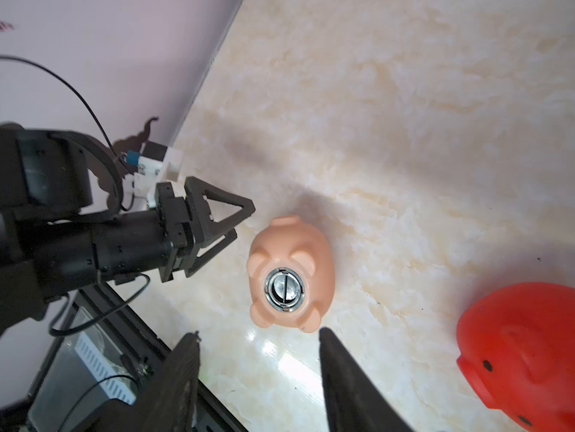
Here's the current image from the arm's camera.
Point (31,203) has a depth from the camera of 147 millimeters.
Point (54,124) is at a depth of 316 millimeters.
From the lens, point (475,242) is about 314 millimeters away.
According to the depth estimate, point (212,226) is 224 millimeters from the camera.
